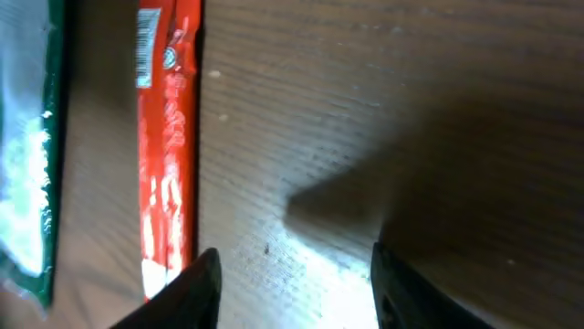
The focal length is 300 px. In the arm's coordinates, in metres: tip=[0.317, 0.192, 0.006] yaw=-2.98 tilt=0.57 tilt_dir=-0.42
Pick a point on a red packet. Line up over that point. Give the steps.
Red packet: pixel (169, 17)
Where the gripper would land: (311, 251)
Error right in the image ≈ -0.060 m
Error up in the image ≈ 0.089 m
Image right, in the arm's axes = (cos(yaw), sin(yaw)) = (cos(-2.98), sin(-2.98)) = (-0.987, -0.161)
Image up, in the arm's axes = (-sin(yaw), cos(yaw)) = (0.161, -0.987)
Move = error right × image right + error up × image up = -0.060 × (-0.987, -0.161) + 0.089 × (0.161, -0.987) = (0.074, -0.078) m
New position = tip + move = (0.317, 0.192) + (0.074, -0.078) = (0.391, 0.114) m
Distance to move = √(0.074² + (-0.078)²) = 0.108 m
Lined up before moving (within 0.02 m)? 0.108 ≥ 0.02, so no
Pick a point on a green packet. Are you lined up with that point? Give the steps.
Green packet: pixel (31, 17)
Where the gripper would land: (311, 251)
Error right in the image ≈ -0.152 m
Error up in the image ≈ 0.101 m
Image right, in the arm's axes = (cos(yaw), sin(yaw)) = (cos(-2.98), sin(-2.98)) = (-0.987, -0.161)
Image up, in the arm's axes = (-sin(yaw), cos(yaw)) = (0.161, -0.987)
Move = error right × image right + error up × image up = -0.152 × (-0.987, -0.161) + 0.101 × (0.161, -0.987) = (0.166, -0.075) m
New position = tip + move = (0.317, 0.192) + (0.166, -0.075) = (0.483, 0.117) m
Distance to move = √(0.166² + (-0.075)²) = 0.182 m
Lined up (within 0.02 m)? 0.182 ≥ 0.02, so no
